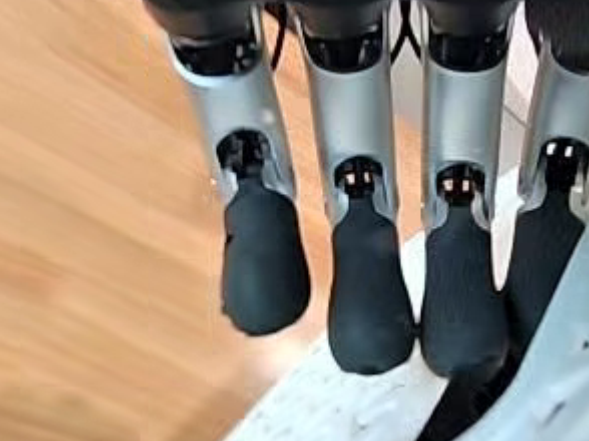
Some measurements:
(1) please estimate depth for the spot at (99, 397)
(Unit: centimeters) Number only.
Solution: 31.0
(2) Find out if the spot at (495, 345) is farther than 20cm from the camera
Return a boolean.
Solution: false
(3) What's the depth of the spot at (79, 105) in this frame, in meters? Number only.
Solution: 0.380
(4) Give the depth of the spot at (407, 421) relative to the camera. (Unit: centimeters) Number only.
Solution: 11.4
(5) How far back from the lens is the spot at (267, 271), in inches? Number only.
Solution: 4.7
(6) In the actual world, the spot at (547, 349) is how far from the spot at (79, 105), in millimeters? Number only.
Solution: 335
